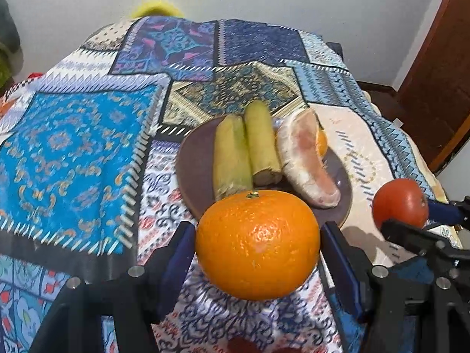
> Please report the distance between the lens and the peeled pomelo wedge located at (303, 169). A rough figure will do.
22 centimeters
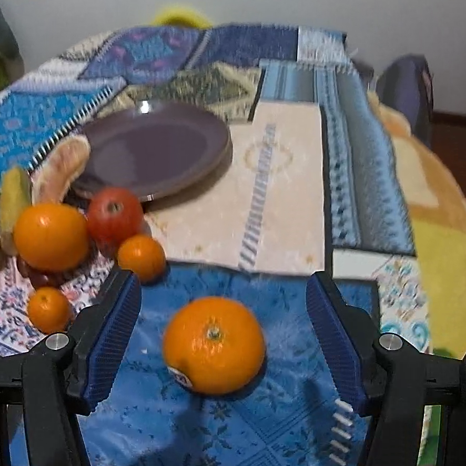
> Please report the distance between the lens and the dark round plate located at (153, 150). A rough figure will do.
37 centimeters
